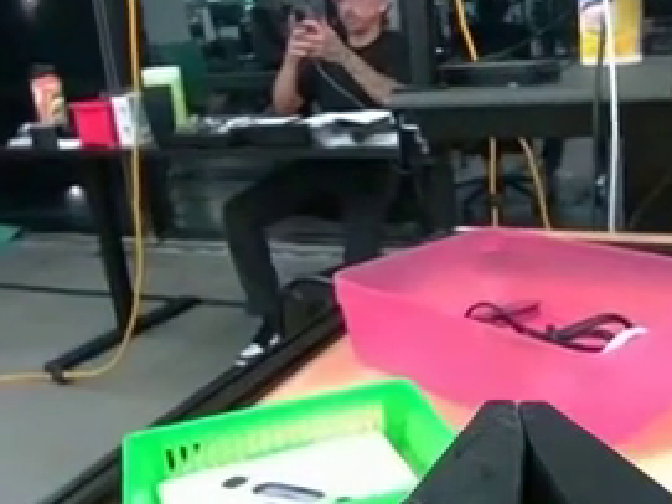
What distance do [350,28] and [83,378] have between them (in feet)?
4.89

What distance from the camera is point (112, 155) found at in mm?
2527

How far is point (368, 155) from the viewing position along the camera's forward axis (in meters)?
2.16

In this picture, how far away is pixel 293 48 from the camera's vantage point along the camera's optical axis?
9.141 feet

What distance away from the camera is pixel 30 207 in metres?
4.72

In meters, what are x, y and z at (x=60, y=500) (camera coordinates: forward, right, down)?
(0.440, -0.145, 0.132)

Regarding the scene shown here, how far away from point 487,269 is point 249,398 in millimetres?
260

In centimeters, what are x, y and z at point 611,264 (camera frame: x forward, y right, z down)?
(61.5, 21.8, 1.0)

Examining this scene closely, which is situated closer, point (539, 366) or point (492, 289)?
point (539, 366)

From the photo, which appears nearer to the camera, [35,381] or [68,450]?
[68,450]

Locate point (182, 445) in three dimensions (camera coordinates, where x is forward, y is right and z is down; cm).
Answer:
(42.1, -7.8, 10.0)

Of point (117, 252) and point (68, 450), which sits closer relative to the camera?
point (68, 450)

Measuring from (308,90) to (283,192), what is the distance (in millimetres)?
366

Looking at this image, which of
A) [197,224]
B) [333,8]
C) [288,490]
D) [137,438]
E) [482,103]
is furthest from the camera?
[197,224]

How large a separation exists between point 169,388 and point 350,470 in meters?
2.35

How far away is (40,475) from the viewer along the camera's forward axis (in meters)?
2.21

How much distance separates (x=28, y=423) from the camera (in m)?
2.54

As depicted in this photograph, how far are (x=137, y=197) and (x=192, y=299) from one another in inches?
40.70

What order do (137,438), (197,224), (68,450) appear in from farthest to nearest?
(197,224)
(68,450)
(137,438)

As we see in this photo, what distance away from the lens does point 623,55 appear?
125.7 cm

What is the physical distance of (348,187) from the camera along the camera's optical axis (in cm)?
272.2

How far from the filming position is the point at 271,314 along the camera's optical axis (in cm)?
294.3

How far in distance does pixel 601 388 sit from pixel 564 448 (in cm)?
37.4
